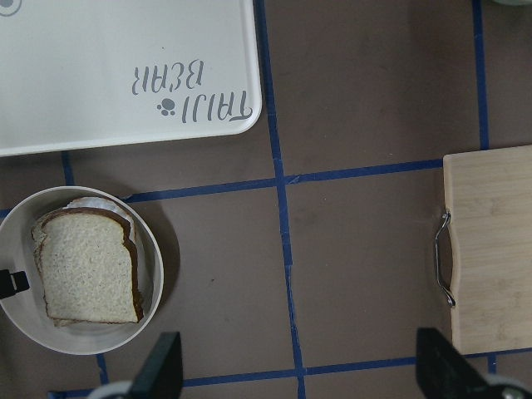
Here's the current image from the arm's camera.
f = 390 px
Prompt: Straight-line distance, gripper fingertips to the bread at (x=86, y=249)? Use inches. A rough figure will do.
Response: 13 in

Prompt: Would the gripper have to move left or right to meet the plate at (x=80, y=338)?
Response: Left

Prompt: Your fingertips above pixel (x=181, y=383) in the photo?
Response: Yes

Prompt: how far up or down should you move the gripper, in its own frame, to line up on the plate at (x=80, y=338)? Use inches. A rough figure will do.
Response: Down 6 in

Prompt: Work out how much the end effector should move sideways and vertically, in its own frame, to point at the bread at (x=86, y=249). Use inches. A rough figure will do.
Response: Left 8 in; down 1 in

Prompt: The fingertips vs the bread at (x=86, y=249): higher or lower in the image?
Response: Lower

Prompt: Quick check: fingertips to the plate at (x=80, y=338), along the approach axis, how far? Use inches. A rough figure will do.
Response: 11 in

